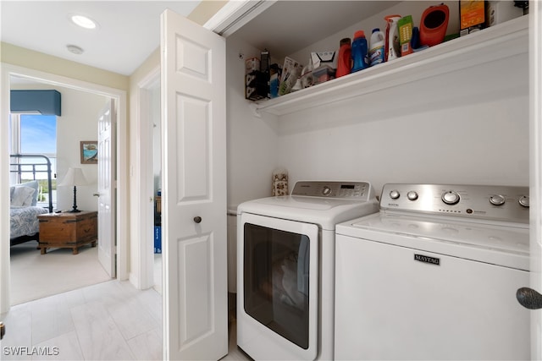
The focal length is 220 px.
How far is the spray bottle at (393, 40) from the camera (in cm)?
131.1
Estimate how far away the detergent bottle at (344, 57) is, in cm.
152.4
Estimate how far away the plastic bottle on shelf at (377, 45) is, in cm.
137.5
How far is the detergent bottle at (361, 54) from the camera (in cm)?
142.9
